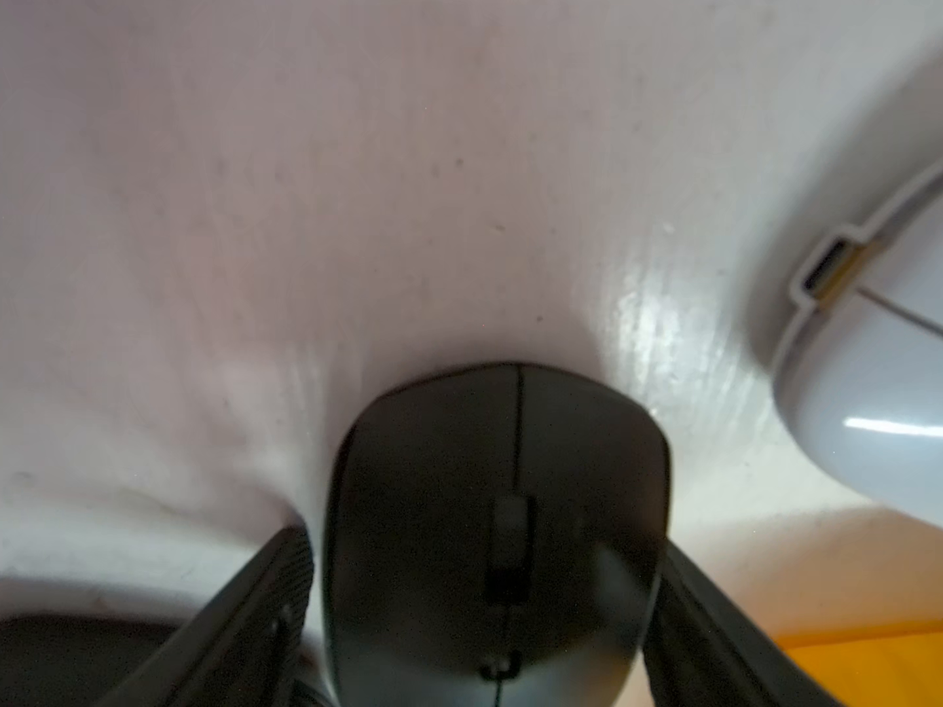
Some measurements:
In the wrist camera frame, the gripper points at the black mouse at [497, 459] by going up.
Measured sideways from the fingers, the position of the black mouse at [497, 459] is 0.005 meters to the right.
